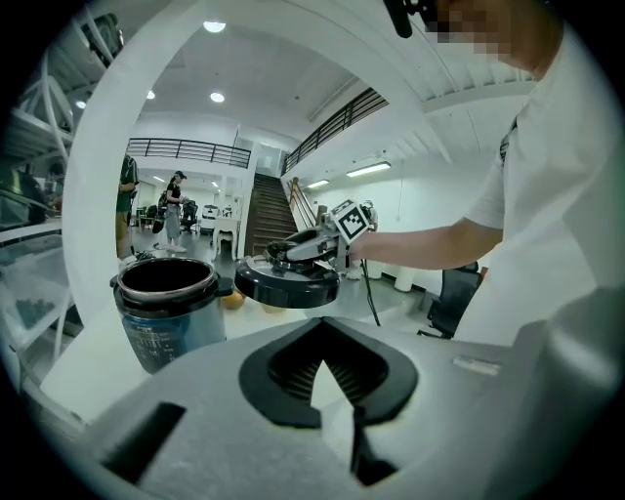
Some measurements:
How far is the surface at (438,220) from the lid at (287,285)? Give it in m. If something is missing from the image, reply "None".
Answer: 2.96m
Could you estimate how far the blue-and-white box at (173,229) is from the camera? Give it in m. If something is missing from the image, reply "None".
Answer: None
